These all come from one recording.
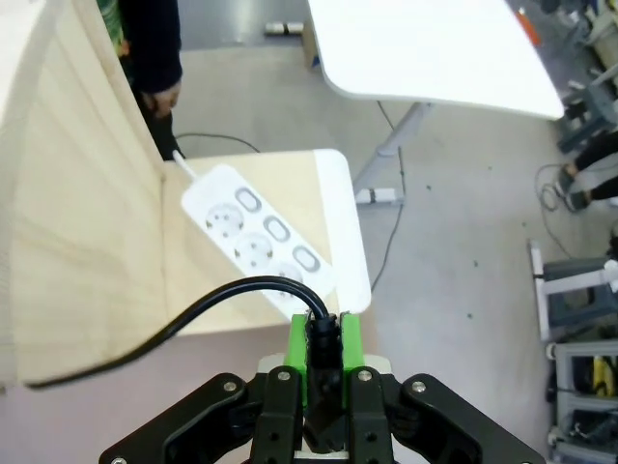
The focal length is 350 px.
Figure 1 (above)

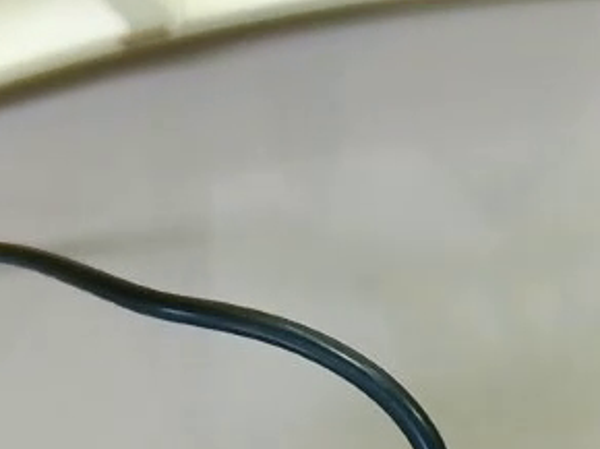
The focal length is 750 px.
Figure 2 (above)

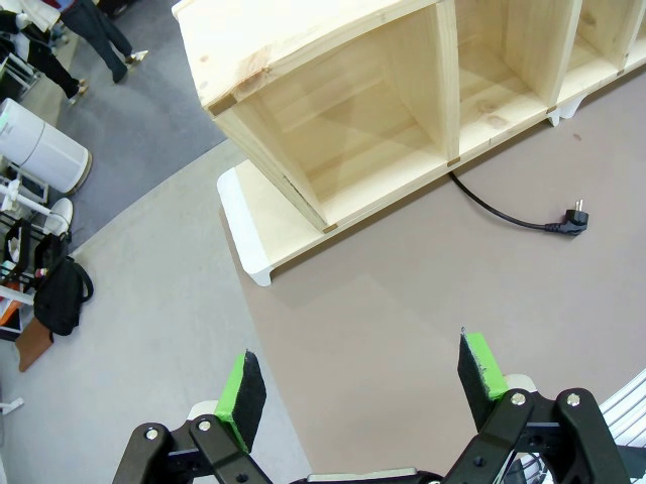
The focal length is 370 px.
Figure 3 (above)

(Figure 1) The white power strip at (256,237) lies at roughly 34.7 centimetres from the camera.
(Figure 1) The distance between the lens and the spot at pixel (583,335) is 138.3 centimetres.
